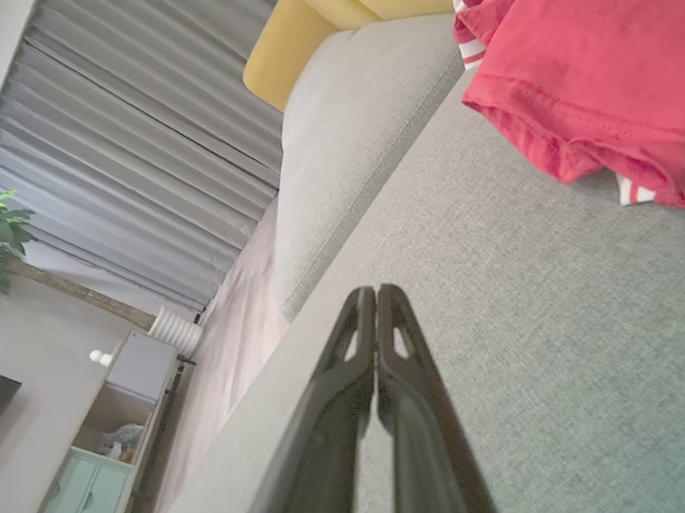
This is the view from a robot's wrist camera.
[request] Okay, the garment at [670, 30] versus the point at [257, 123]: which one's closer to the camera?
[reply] The garment at [670, 30]
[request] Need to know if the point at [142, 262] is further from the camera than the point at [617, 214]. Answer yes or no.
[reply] Yes
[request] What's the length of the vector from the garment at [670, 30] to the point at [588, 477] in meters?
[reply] 0.15 meters
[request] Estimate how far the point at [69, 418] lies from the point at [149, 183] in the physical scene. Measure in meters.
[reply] 1.75 meters
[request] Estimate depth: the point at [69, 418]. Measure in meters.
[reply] 2.61 meters
